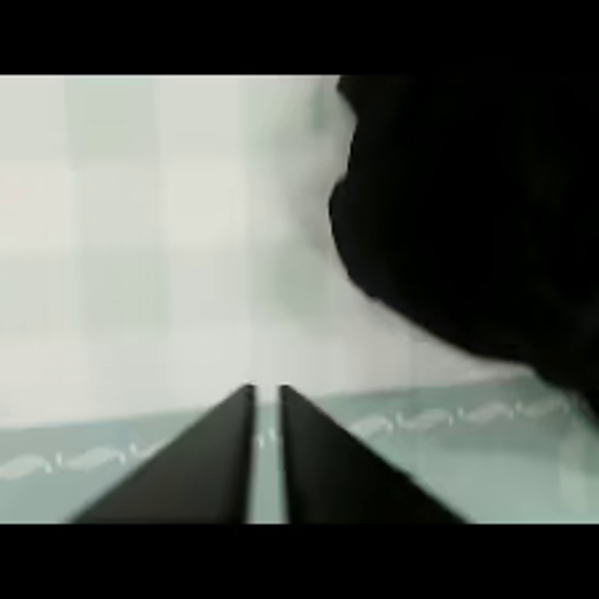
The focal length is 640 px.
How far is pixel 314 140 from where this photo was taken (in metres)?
0.310

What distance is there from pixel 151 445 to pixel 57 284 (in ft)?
0.298

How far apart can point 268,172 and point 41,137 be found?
0.341 ft

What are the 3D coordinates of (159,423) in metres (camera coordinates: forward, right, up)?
(0.318, -0.059, -0.057)

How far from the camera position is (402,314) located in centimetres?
32.9

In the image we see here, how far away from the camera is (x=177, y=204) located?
30.3 cm

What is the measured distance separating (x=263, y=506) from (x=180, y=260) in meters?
0.135

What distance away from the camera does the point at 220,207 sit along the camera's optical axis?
1.006ft

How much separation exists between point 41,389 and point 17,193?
0.300ft

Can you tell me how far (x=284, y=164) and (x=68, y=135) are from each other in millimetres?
100

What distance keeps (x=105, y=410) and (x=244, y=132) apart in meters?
0.149

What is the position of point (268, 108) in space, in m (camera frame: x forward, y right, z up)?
(0.303, -0.005, 0.095)

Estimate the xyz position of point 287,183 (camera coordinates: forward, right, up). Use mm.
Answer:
(311, 4, 61)

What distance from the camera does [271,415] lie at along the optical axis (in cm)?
32.8

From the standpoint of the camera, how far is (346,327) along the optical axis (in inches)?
12.95

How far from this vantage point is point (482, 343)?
0.332 meters

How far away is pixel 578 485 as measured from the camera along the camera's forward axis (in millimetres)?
372

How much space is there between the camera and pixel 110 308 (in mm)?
305
